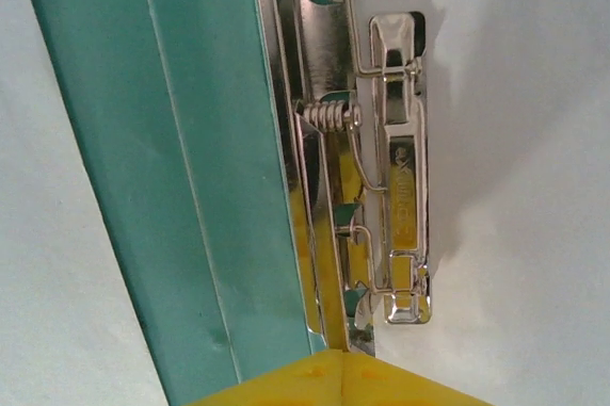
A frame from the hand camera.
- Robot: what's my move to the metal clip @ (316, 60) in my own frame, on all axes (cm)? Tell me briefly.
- Roughly 0.5 cm to the left, 6.5 cm up and 0.9 cm forward.
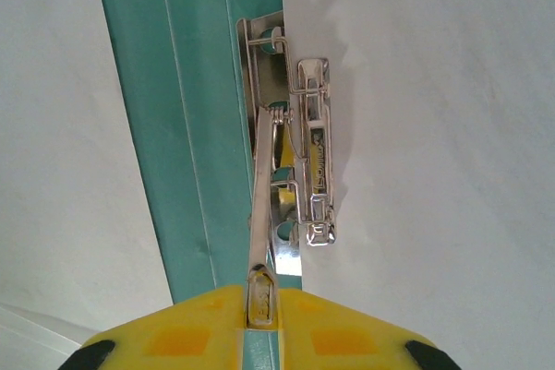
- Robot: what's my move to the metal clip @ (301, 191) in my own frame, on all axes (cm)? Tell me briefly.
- Roughly 1.4 cm to the right, 0.8 cm up and 4.6 cm forward.
